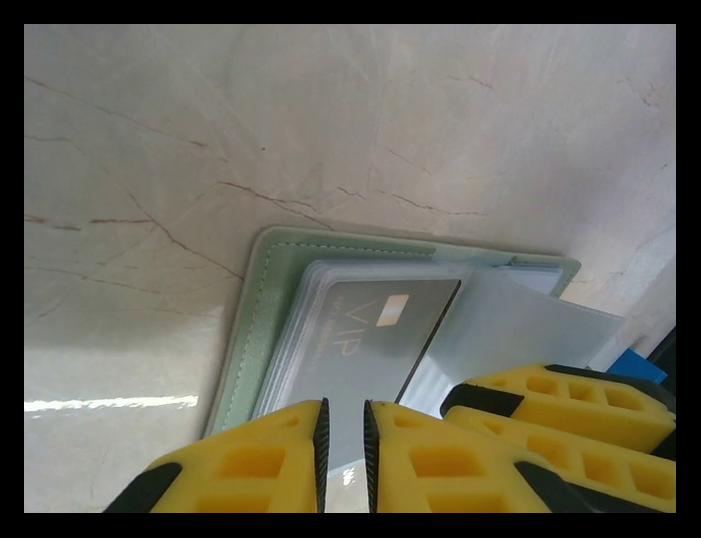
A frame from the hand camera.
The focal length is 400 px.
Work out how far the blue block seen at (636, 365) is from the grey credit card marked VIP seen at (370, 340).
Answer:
They're about 35.3 cm apart.
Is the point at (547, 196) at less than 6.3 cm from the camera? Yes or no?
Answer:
No.
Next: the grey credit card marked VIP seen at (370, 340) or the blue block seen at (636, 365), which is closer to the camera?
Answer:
That's the grey credit card marked VIP.
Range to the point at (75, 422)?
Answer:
Close to 9.3 cm.
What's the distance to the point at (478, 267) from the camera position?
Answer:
The depth is 14.0 cm.
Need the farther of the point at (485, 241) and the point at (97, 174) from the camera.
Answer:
The point at (485, 241) is more distant.
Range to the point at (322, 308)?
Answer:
Approximately 10.3 cm.
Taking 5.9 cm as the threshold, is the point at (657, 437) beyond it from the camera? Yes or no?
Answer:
Yes.
